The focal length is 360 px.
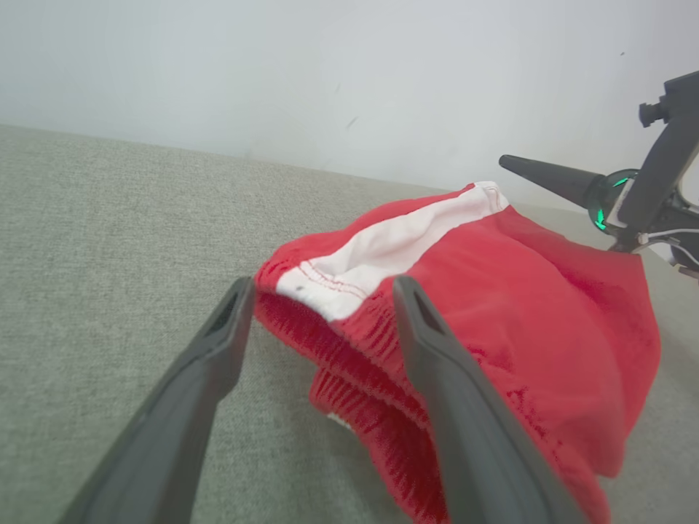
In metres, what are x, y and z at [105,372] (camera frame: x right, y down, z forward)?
(-0.085, 0.039, 0.113)

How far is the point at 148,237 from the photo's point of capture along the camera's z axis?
0.17 metres

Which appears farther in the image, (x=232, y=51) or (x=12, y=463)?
(x=232, y=51)

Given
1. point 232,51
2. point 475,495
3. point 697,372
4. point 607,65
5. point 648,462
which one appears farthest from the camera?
point 607,65

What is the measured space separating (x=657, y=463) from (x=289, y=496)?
21.3cm

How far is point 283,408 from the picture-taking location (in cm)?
13.0

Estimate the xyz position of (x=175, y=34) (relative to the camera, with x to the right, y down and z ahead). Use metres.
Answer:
(-0.172, -0.226, 0.339)

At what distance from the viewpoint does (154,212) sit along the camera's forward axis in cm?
18.7

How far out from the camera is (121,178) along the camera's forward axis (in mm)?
201

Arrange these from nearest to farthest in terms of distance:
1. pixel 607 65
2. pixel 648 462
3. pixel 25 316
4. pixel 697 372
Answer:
pixel 25 316 < pixel 648 462 < pixel 697 372 < pixel 607 65

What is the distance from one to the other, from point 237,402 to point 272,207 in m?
0.14

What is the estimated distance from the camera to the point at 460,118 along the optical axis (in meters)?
0.52

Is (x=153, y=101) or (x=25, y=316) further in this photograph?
(x=153, y=101)

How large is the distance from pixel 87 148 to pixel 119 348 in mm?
163

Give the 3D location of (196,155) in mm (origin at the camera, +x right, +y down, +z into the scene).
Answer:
(-116, -81, 261)

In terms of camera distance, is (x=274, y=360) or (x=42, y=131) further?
(x=42, y=131)

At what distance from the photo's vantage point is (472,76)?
485 millimetres

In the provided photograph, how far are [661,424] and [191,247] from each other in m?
0.30

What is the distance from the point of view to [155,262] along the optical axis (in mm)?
158

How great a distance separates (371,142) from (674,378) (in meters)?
0.40

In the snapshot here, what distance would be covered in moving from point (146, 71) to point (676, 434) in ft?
1.74

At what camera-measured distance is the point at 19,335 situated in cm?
11.0

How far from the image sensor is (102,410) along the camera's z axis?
4.10 inches
